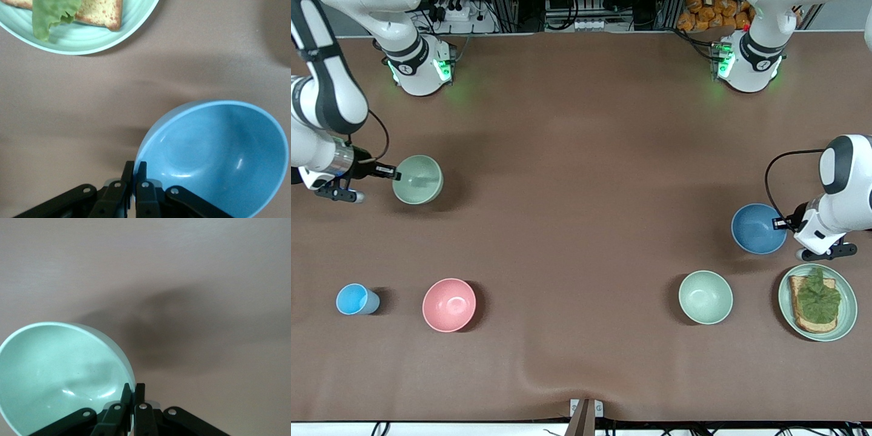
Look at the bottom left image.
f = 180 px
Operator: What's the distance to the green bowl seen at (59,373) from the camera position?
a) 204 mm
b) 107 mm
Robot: a
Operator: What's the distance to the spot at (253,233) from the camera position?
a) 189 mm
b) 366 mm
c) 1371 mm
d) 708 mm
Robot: a
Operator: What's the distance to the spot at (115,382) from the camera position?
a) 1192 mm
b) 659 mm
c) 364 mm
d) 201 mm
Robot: d
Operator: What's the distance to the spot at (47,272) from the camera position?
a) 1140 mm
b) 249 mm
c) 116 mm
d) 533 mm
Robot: b
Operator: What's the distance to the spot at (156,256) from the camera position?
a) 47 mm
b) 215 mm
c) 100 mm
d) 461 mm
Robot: b
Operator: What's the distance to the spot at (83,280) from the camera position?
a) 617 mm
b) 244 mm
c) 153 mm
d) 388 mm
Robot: b
